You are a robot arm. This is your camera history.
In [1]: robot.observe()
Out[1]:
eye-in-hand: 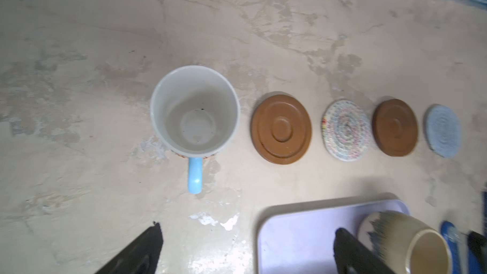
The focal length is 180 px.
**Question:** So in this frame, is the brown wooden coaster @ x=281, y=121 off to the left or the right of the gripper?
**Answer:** right

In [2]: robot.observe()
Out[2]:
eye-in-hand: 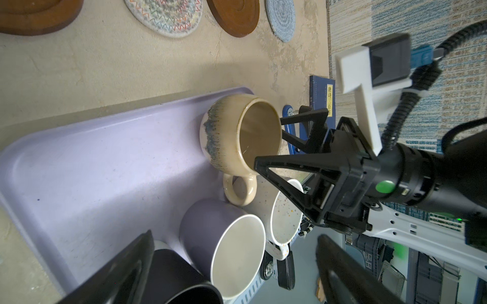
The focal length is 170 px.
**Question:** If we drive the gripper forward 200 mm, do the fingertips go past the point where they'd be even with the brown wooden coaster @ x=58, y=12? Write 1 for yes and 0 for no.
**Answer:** 1

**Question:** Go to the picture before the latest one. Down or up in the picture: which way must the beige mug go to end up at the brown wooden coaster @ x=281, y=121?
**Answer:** up

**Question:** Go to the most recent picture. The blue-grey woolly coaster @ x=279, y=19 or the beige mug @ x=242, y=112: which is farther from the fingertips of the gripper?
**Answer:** the blue-grey woolly coaster

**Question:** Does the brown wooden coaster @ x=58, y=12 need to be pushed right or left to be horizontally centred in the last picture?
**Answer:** right

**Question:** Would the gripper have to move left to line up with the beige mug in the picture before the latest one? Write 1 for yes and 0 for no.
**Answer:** 0

